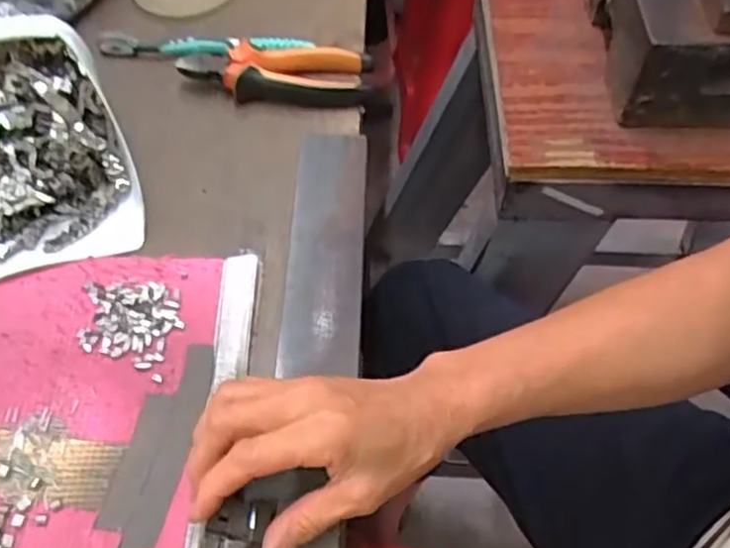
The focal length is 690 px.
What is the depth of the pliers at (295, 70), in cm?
55.2
